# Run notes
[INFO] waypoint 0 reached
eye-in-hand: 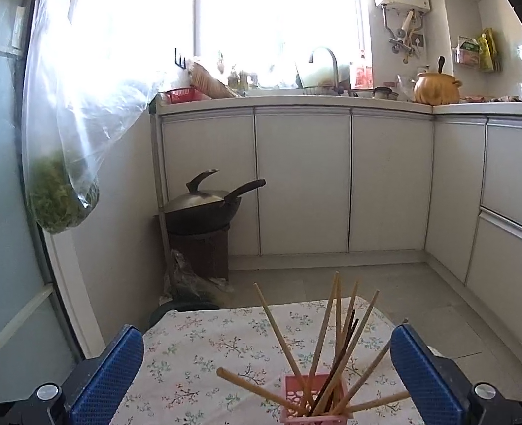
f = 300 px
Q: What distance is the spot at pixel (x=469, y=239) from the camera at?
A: 95.6 cm.
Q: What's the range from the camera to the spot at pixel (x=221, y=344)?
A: 51.6 cm.
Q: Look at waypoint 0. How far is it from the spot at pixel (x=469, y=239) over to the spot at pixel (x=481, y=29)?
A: 133.5 cm.
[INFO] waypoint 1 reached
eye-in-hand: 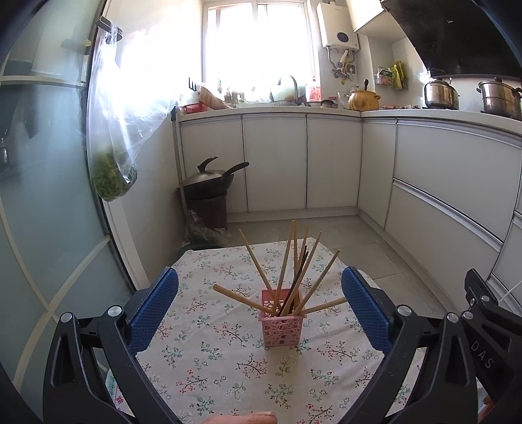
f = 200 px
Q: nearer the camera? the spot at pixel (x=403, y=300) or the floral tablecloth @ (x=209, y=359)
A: The floral tablecloth @ (x=209, y=359).
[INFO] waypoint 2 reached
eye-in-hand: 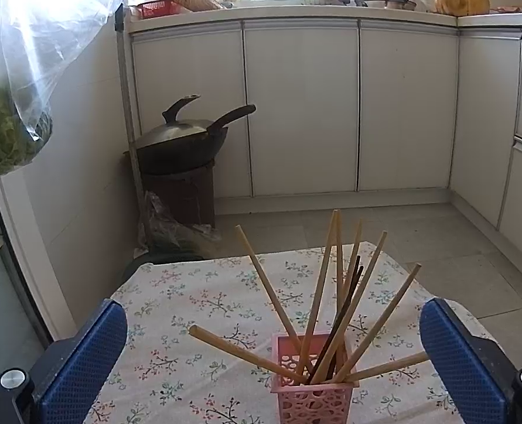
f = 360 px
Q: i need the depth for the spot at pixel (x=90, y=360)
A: 8.6 cm.
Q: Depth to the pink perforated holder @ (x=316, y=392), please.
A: 29.0 cm.
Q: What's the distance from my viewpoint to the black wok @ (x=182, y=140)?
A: 95.7 cm.
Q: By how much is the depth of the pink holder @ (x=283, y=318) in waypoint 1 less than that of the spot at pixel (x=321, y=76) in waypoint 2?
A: 89.0 cm.
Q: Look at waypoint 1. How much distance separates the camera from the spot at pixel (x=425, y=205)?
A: 66.7 cm.
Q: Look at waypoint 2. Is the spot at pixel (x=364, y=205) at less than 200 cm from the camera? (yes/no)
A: Yes.
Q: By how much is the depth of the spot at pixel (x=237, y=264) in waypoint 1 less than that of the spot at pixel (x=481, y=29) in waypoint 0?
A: 63.6 cm.
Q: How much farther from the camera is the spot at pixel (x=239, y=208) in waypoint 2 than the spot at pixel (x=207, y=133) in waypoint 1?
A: 24.9 cm.
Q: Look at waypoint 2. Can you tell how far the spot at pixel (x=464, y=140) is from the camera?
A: 118.1 cm.
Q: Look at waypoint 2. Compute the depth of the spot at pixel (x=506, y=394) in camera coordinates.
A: 5.9 cm.
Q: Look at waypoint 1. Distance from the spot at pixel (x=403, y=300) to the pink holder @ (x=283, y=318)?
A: 71.0 cm.
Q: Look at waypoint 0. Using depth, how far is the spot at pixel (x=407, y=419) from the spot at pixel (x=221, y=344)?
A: 34.7 cm.
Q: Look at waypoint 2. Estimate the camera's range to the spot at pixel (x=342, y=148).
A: 128.9 cm.
